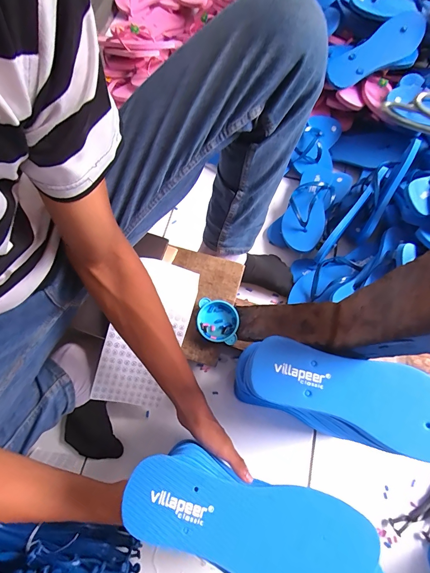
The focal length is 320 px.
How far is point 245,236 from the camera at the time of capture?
1.878ft

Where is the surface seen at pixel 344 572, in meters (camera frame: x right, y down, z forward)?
(0.118, 0.262, 0.289)

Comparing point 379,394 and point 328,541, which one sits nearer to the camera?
point 328,541

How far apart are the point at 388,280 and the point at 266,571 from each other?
0.291 metres

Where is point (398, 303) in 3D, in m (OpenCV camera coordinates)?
(0.152, 0.014, 0.261)

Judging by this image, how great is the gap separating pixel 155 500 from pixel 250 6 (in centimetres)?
48.4

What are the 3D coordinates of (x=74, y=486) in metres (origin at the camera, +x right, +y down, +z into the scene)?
(-0.175, 0.249, 0.393)

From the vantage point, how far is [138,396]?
55.8 centimetres

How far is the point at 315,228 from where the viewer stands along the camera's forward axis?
2.196 ft

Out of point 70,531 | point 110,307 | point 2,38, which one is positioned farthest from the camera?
point 70,531

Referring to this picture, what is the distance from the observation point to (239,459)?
44.2cm

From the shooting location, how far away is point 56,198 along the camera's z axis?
280 mm

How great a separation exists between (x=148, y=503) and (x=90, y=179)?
1.021 feet

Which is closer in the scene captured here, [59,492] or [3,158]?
[3,158]

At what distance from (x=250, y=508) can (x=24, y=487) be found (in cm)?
25.1

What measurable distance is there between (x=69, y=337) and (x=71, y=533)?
0.292m

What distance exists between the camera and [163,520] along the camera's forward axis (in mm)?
304

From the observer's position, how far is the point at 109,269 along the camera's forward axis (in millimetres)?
371

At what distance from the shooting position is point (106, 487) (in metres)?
0.421

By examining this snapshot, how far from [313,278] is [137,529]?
21.24 inches

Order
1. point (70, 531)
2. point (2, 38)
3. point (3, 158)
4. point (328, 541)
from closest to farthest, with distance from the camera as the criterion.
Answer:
1. point (2, 38)
2. point (3, 158)
3. point (328, 541)
4. point (70, 531)

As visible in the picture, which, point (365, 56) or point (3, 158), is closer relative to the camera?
point (3, 158)

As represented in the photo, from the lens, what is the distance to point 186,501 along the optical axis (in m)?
0.312
